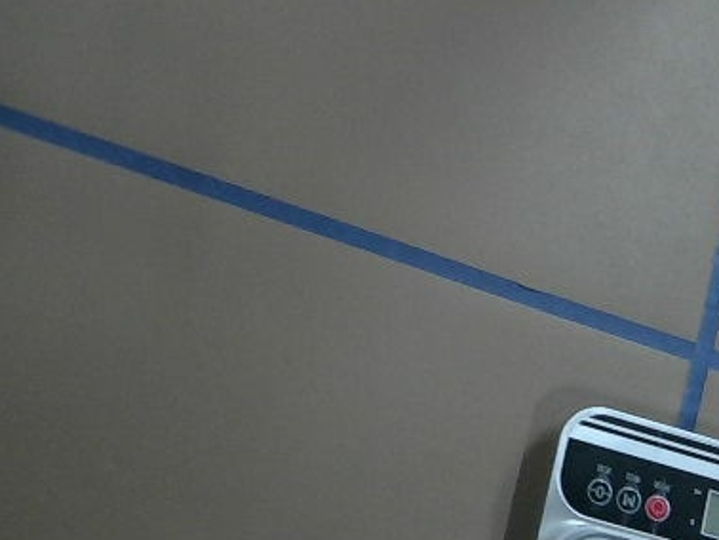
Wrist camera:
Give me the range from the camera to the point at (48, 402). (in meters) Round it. Roughly 0.40 meters.
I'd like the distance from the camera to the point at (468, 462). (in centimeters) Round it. Its depth is about 42 centimeters.
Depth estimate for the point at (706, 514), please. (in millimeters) It's 408 millimeters away.
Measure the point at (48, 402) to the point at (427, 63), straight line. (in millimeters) Approximately 244 millimeters.
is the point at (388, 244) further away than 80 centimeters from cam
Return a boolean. False
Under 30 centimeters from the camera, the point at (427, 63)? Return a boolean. False
